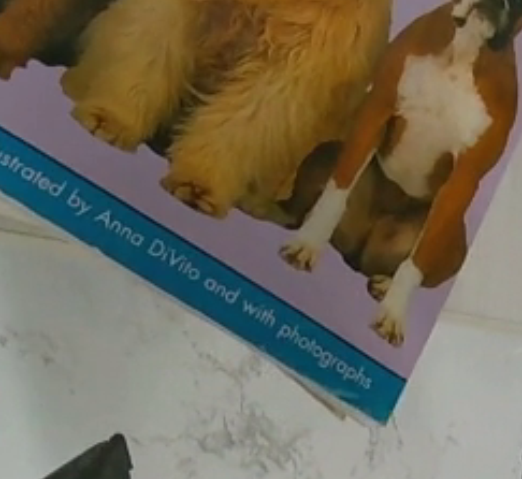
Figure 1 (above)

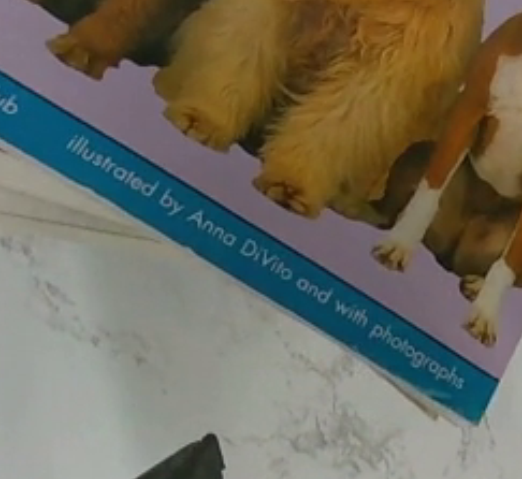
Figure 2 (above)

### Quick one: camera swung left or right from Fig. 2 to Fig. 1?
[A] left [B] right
[B]

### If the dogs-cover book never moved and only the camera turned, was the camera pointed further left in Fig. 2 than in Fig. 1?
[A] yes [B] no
[A]

